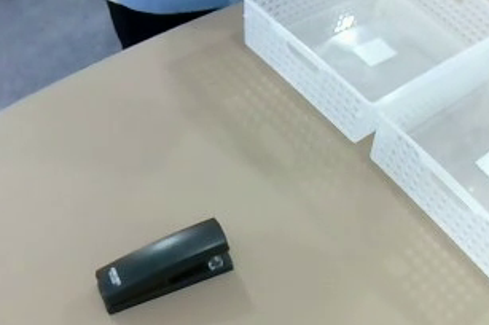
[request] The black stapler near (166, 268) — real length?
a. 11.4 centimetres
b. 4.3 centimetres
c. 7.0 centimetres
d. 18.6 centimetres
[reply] a
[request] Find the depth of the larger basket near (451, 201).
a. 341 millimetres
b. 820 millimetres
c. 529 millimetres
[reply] c
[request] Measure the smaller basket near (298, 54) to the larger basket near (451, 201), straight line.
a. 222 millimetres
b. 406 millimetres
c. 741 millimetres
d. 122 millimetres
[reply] a
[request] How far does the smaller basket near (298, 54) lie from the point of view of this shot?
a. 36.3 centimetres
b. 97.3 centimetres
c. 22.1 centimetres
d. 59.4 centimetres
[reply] d
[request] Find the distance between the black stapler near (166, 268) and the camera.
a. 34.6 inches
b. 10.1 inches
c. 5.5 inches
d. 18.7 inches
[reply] d
